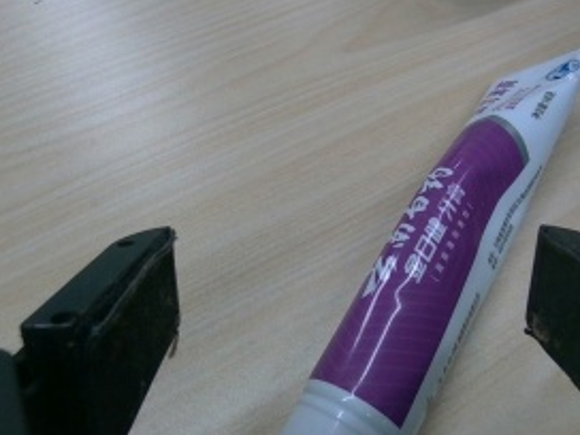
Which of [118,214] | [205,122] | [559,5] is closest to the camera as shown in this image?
[118,214]

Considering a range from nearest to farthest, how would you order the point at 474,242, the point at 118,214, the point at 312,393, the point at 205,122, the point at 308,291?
the point at 312,393
the point at 474,242
the point at 308,291
the point at 118,214
the point at 205,122

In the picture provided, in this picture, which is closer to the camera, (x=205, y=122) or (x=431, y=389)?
(x=431, y=389)

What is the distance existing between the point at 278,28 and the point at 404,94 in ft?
0.281

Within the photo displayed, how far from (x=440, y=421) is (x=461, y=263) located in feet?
0.144

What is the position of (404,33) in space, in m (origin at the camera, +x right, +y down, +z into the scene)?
(0.061, -0.099, 0.243)

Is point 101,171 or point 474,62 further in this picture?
point 474,62

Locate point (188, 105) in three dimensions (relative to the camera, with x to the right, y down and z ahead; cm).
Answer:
(-4.6, -5.2, 21.7)

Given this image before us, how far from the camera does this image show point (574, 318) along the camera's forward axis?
7.9 cm

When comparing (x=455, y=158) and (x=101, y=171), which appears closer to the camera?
(x=455, y=158)

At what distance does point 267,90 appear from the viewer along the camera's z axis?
0.720 feet

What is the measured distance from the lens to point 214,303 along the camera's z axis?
152 mm

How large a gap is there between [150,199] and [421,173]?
0.106 metres

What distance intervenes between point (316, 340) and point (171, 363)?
0.144 feet

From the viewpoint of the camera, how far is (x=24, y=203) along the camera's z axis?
186 mm

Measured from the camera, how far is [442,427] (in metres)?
0.124

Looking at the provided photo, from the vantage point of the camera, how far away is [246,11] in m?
0.267

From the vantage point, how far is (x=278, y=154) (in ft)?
0.630

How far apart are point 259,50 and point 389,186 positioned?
112mm

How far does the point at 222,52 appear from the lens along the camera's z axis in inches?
9.54

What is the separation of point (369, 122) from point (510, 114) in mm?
61

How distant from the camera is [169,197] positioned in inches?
7.17

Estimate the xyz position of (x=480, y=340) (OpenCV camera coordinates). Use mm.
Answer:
(58, 37, 138)
